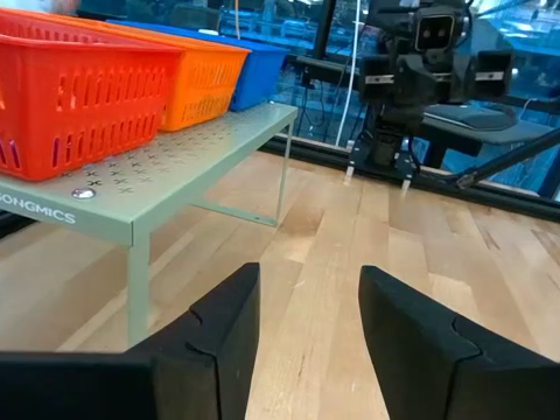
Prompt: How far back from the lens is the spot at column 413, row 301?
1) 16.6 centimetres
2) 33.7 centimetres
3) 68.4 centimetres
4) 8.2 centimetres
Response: 4

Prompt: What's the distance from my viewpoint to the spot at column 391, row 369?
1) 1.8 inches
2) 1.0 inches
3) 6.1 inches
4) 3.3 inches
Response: 4

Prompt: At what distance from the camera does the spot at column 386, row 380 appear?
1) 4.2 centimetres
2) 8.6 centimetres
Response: 2

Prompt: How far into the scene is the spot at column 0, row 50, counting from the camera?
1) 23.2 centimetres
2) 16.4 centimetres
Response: 2

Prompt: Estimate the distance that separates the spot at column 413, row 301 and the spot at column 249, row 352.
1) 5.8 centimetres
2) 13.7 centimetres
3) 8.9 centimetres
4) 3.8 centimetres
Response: 4

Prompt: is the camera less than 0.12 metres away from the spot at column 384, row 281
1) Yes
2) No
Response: 1

